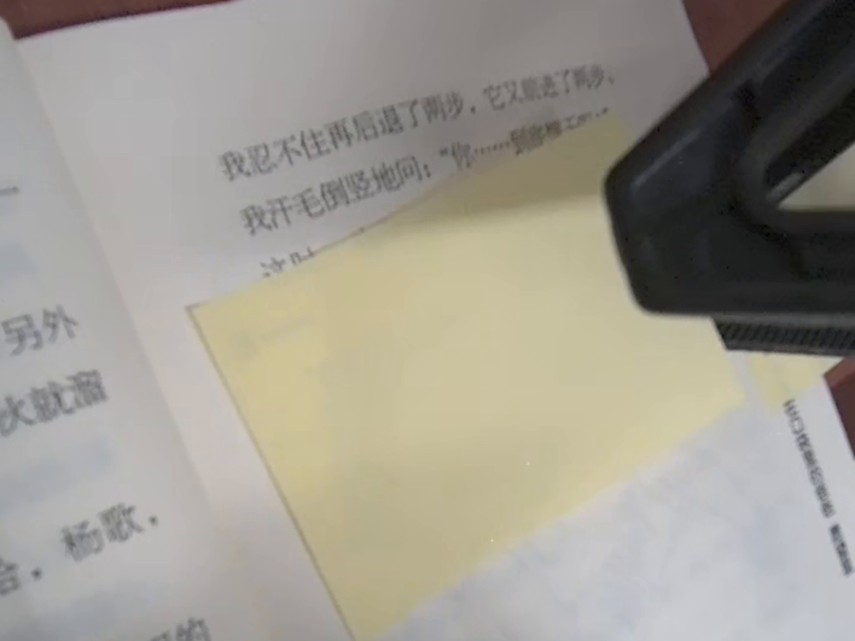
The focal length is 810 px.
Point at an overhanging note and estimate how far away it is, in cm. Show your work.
Pixel: (452, 378)
Edges: (403, 212), (551, 521)
Apparent span = √((551 − 403)² + (521 − 212)²) = 343 px
Actual span ≈ 5.8 cm
Depth = focal length × actual span ÷ apparent span = 810 × 5.8 ÷ 343 = 13.7 cm
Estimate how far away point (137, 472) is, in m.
0.117
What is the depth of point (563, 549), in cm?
14.8
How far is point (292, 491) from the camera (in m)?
0.128
